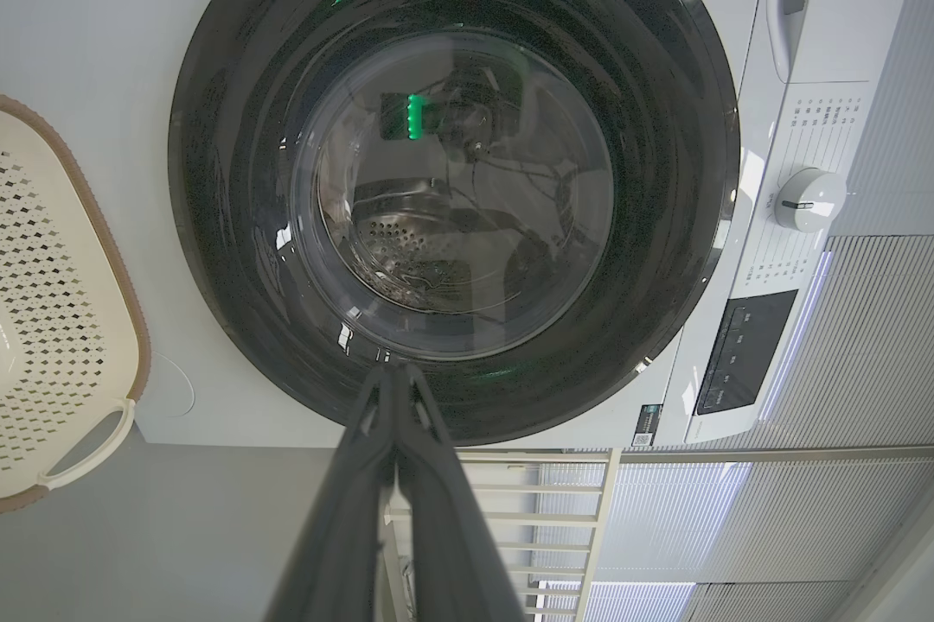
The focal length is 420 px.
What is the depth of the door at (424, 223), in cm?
33.9
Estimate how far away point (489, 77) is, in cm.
34.4
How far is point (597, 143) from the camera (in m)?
0.341
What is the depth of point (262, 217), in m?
0.371
